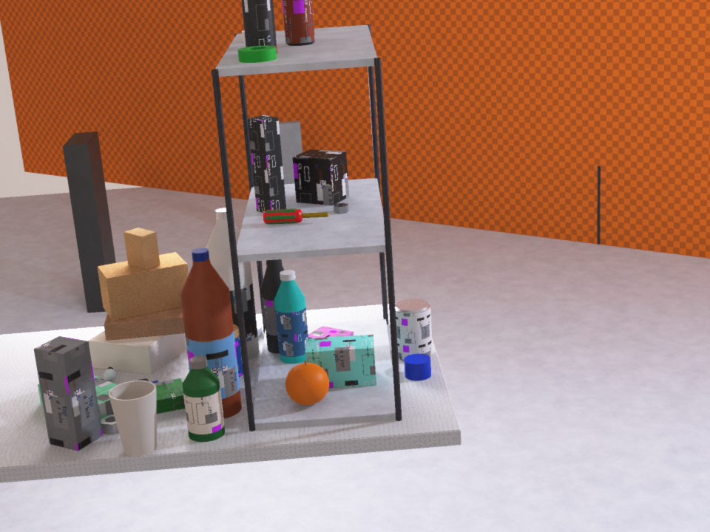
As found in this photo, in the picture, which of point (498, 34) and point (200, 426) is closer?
point (200, 426)

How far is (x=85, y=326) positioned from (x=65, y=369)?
2.60 m

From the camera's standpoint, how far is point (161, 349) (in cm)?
232.9

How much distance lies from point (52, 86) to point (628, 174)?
142.18 inches

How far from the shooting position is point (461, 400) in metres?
3.62

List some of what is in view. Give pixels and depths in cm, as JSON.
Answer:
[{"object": "bottle", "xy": [203, 402], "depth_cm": 197.8}]

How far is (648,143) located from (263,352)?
2888 mm

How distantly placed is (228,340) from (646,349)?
222.8cm

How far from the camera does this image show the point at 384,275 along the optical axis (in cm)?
244.2

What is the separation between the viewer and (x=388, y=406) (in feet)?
6.76

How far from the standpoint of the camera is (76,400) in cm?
198.1

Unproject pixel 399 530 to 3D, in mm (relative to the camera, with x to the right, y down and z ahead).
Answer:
(114, 676, 2918)

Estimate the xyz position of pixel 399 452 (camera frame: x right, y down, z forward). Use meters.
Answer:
(0.130, 0.542, 3.316)

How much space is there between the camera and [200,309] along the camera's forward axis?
6.612 ft

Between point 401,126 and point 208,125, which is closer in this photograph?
point 401,126

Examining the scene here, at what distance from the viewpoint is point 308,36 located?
2.04m

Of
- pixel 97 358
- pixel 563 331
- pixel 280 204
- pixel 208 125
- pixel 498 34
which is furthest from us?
pixel 208 125

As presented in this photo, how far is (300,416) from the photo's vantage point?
204.6 cm
